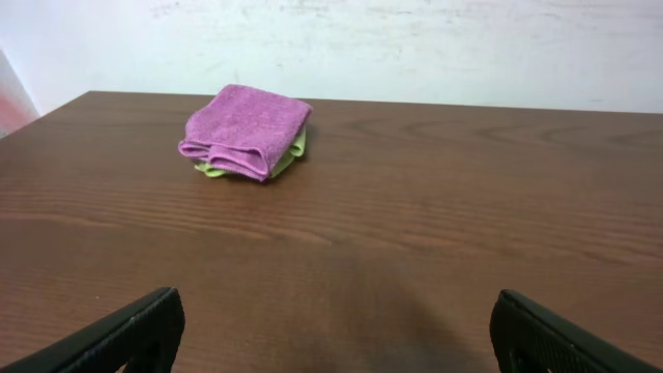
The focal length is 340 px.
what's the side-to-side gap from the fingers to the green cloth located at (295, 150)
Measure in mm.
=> 48 mm to the left.
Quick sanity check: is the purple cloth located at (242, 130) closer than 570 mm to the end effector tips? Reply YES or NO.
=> YES.
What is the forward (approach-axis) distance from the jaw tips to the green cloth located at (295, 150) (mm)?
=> 324 mm.
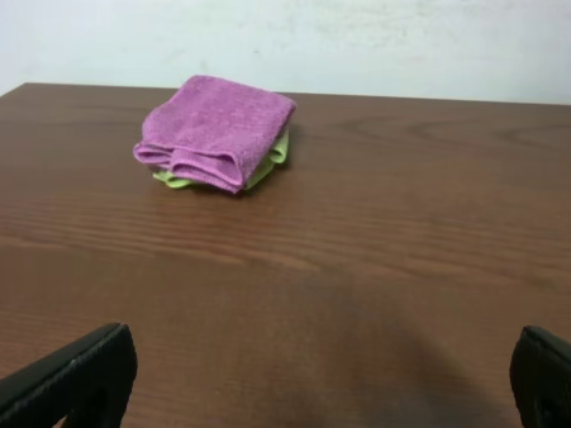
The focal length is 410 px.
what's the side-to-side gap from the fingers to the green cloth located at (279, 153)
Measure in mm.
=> 42 mm to the left.
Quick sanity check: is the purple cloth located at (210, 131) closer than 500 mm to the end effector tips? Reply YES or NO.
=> YES.
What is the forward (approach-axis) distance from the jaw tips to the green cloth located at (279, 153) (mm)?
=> 327 mm.
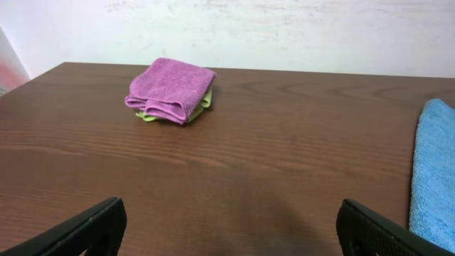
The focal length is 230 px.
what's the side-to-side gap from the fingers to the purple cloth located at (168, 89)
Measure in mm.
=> 106 mm to the left.
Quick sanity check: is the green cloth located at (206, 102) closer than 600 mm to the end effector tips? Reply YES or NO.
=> YES.
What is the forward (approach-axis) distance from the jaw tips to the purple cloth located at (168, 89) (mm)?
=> 315 mm.
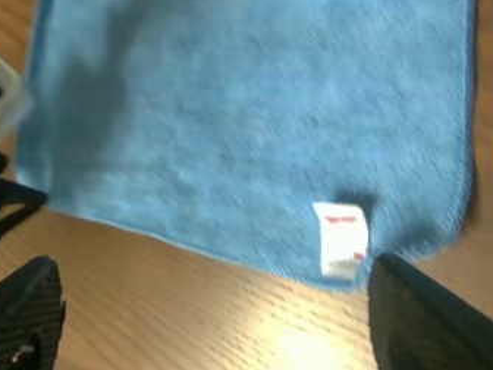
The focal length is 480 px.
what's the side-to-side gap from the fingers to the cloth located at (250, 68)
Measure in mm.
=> 21 mm to the right.
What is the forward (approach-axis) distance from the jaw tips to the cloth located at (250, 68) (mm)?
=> 169 mm.
